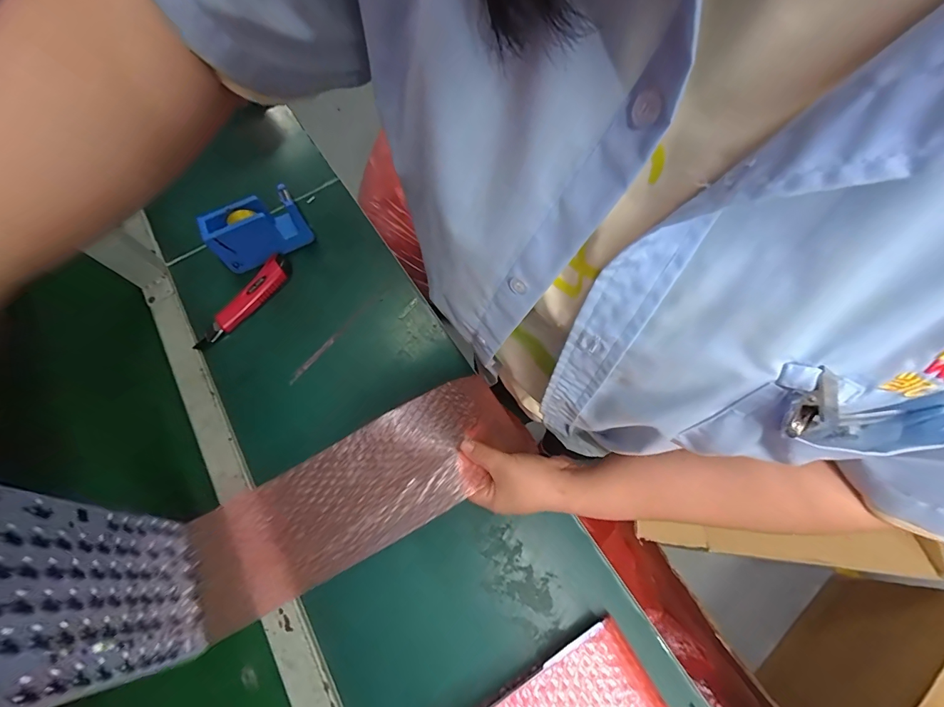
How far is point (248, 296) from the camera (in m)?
0.557
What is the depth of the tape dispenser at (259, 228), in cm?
58.1
